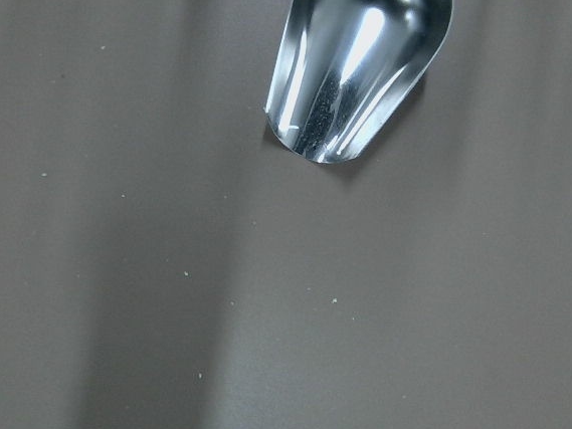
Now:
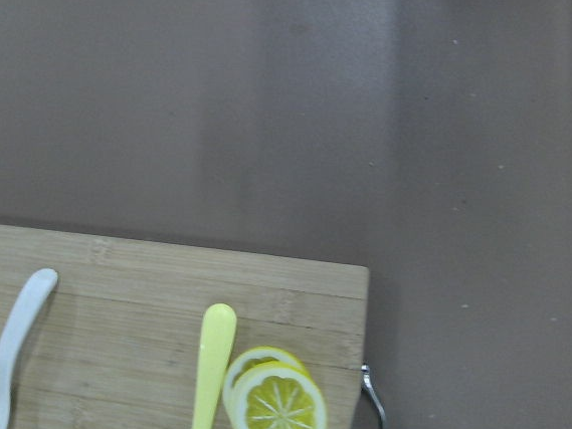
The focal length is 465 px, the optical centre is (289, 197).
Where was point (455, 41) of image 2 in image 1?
out of view
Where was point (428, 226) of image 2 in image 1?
[25, 95]
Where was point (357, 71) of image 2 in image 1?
out of view
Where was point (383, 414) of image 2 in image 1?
out of view
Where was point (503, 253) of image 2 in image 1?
[90, 130]
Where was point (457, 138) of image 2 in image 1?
[67, 14]
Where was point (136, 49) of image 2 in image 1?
out of view
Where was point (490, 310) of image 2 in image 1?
[68, 182]
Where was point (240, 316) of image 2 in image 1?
out of view
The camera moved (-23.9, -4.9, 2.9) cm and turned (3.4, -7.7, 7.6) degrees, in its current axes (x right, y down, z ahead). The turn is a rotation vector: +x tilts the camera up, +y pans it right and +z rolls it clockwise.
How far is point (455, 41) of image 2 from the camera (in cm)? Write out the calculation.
In image 1: out of view, so can't triangulate
Depth: about 32.5 cm
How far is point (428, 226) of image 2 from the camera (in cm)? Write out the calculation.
In image 1: (25, 95)
Lens distortion: small
With the camera's turn undone = (25, 95) rotated by (-3.4, 7.7, -7.6) degrees = (96, 158)
Disparity in x = 96 - 428 = -332 px
Pixels from centre = 96 - 289 = -193 px
Depth = (focal length * move right - pixels from centre * move ahead) / disparity = (465 * (-23.9) - (-193) * 2.9) / (-332) = (-11113.5 - (-559.7)) / (-332) = -10553.8 / (-332) = 31.8 cm
